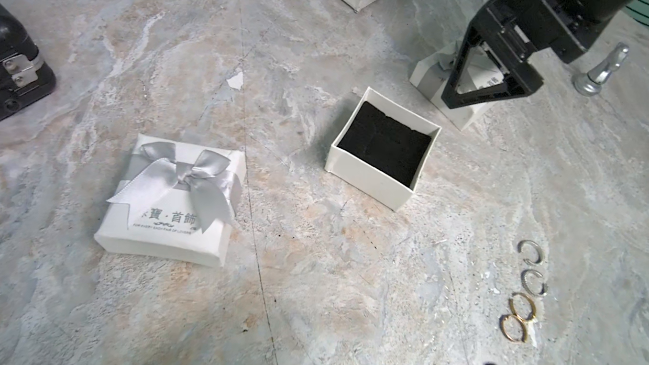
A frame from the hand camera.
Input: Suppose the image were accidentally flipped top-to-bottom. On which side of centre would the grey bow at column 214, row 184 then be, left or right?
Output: left
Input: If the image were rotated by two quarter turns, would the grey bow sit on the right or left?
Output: right
